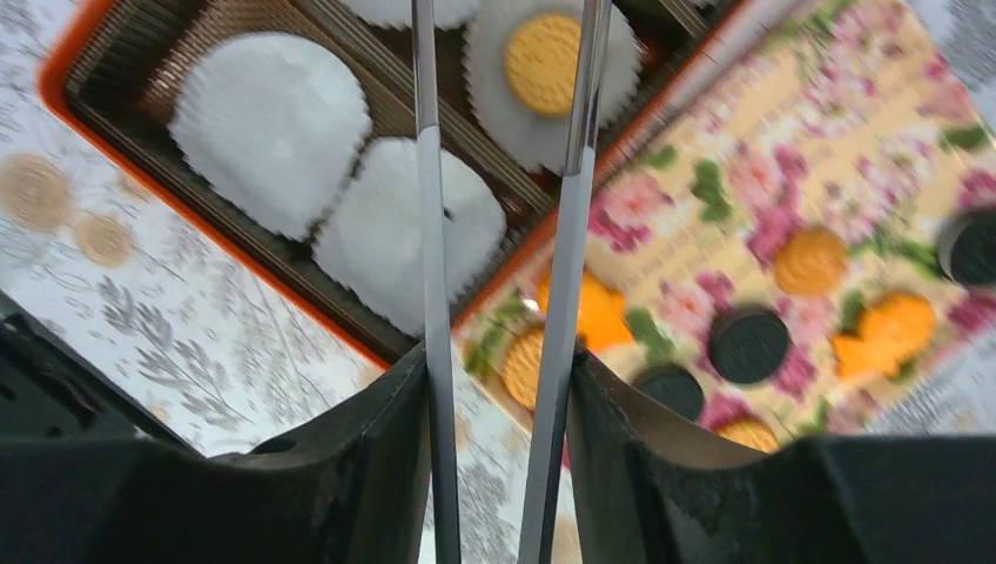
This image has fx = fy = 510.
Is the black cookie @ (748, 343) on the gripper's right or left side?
The answer is right.

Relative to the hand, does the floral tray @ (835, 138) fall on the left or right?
That's right.

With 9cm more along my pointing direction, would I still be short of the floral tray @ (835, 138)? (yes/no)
yes

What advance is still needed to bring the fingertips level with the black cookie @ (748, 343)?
7.8cm from the fingertips.

